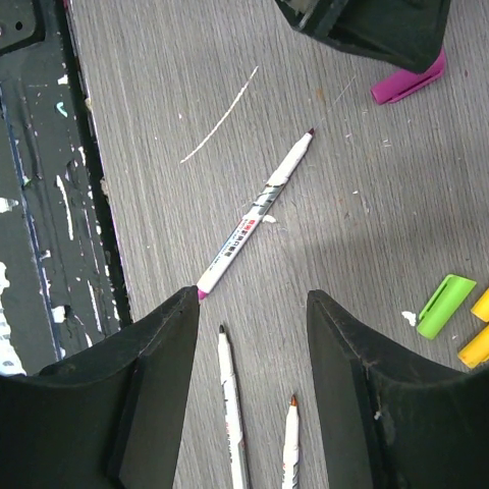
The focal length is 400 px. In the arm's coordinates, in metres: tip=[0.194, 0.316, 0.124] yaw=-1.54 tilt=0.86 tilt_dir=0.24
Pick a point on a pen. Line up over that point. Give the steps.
Pen: pixel (279, 177)
Spot straight below the gripper: (295, 270)
Gap right in the image ~ -0.007 m
Gap up in the image ~ 0.058 m
Image right, in the arm's axes = (cos(yaw), sin(yaw)) = (cos(-1.54), sin(-1.54)) = (0.031, -1.000)
Image up, in the arm's axes = (-sin(yaw), cos(yaw)) = (1.000, 0.031)
Move = gap right * image right + gap up * image up = -0.007 * (0.031, -1.000) + 0.058 * (1.000, 0.031) = (0.058, 0.009) m
Goal = tip + move = (0.194, 0.316) + (0.058, 0.009) = (0.252, 0.325) m
Length of the move = sqrt(0.058**2 + 0.009**2) = 0.059 m
Lined up already (within 0.02 m)? 0.059 >= 0.02, so no
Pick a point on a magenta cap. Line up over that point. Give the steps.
Magenta cap: pixel (403, 82)
Spot straight below the gripper: (295, 270)
Gap right in the image ~ 0.064 m
Gap up in the image ~ 0.109 m
Image right, in the arm's axes = (cos(yaw), sin(yaw)) = (cos(-1.54), sin(-1.54)) = (0.031, -1.000)
Image up, in the arm's axes = (-sin(yaw), cos(yaw)) = (1.000, 0.031)
Move = gap right * image right + gap up * image up = 0.064 * (0.031, -1.000) + 0.109 * (1.000, 0.031) = (0.111, -0.061) m
Goal = tip + move = (0.194, 0.316) + (0.111, -0.061) = (0.305, 0.255) m
Length of the move = sqrt(0.111**2 + (-0.061)**2) = 0.127 m
Lined up already (within 0.02 m)? 0.127 >= 0.02, so no
